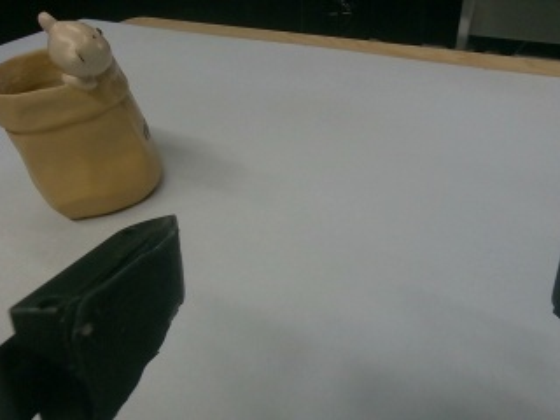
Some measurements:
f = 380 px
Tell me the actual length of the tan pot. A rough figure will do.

Judging from the image, the tan pot is about 107 mm long.

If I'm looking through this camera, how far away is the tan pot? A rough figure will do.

Looking through the camera, the tan pot is about 197 mm away.

